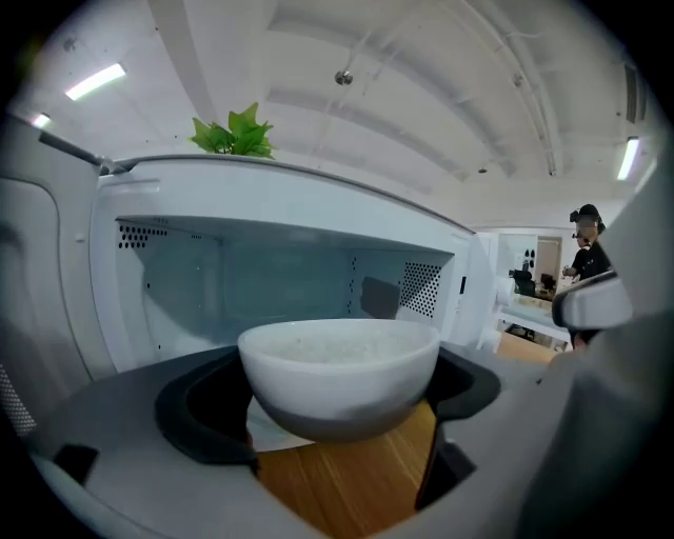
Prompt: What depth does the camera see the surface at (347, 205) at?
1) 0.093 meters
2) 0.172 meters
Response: 1

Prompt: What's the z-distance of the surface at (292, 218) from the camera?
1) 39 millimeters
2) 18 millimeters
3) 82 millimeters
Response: 3

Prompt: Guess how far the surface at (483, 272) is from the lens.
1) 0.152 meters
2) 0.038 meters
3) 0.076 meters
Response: 1

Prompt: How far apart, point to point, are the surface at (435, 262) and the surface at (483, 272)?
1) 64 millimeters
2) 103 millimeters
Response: 1

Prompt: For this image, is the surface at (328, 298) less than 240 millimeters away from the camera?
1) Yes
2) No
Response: 2

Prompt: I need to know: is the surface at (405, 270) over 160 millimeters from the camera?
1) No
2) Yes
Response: 2

